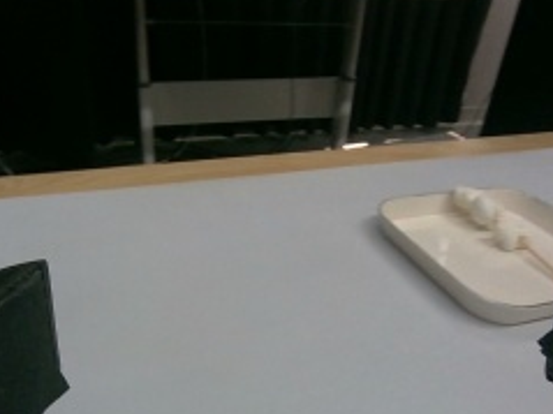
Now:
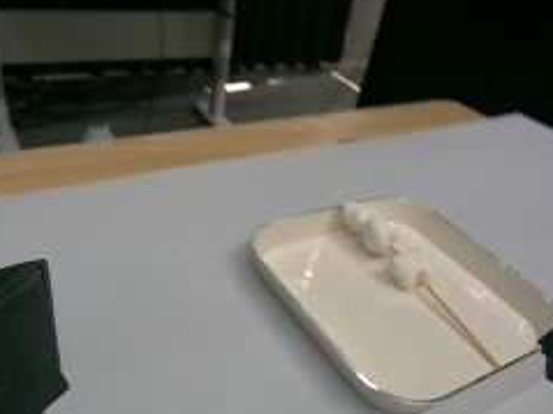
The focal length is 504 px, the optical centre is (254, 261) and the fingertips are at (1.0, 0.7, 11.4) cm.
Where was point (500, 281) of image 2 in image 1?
out of view
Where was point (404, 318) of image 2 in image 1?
[507, 270]
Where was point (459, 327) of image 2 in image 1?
out of view
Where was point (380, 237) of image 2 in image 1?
[486, 210]
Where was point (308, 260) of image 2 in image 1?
[425, 228]
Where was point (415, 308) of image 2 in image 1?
[516, 264]
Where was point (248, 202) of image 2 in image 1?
[375, 192]
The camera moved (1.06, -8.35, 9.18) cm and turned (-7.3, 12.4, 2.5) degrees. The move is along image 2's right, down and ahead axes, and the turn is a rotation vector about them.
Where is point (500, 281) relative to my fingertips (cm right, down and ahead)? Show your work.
In image 1: out of view, so can't triangulate
Depth ~ 32.4 cm
Right of the camera = (x - centre x) * depth / focal length = (500 - 254) * 32.4 / 504 = 15.8 cm
Down from the camera = (y - centre y) * depth / focal length = (281 - 261) * 32.4 / 504 = 1.3 cm
Offset = (right, down, depth) - fingertips = (15.8, 1.3, 32.4) - (1.0, 0.7, 11.4) = (14.8, 0.6, 21.0) cm
If I closed now, would that point be between the fingertips? no
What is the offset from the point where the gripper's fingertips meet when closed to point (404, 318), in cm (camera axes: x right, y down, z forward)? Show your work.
In image 1: (507, 270)
Lens distortion: small
Corrected for the turn = (507, 270) rotated by (7.3, -12.4, -2.5) degrees = (382, 199)
Parallax in y = 199 - 318 = -119 px
Pixels from centre = 199 - 261 = -62 px
Depth = (focal length * move down - pixels from centre * move ahead) / parallax = (504 * (-8.35) - (-62) * 9.18) / (-119) = (-4208.4 - (-569.16)) / (-119) = -3639.24 / (-119) = 30.6 cm
Right of the camera = (x - centre x) * depth / focal length = (404 - 254) * 30.6 / 504 = 9.1 cm
Down from the camera = (y - centre y) * depth / focal length = (318 - 261) * 30.6 / 504 = 3.5 cm
Offset = (right, down, depth) - fingertips = (9.1, 3.5, 30.6) - (1.0, 0.7, 11.4) = (8.1, 2.8, 19.2) cm
If I closed now, would that point be between the fingertips? no
